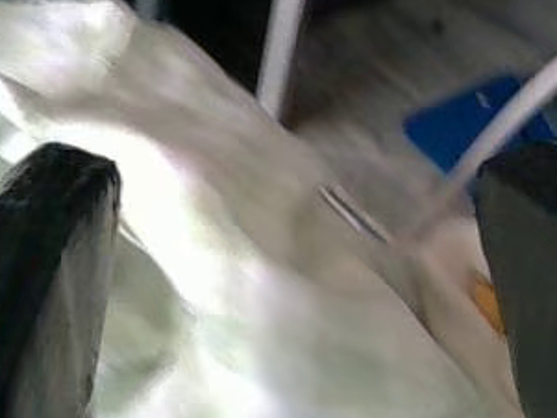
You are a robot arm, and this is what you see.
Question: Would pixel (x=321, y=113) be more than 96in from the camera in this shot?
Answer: no

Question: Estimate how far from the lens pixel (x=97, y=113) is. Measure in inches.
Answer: Roughly 6.9in.

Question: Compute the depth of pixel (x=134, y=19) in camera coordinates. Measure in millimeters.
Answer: The depth is 234mm.

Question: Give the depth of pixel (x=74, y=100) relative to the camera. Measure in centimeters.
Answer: I'd estimate 18.3cm.

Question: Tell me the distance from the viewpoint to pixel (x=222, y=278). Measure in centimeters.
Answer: Around 15.6cm.

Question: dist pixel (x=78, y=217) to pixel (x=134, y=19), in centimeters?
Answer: Approximately 16.8cm.

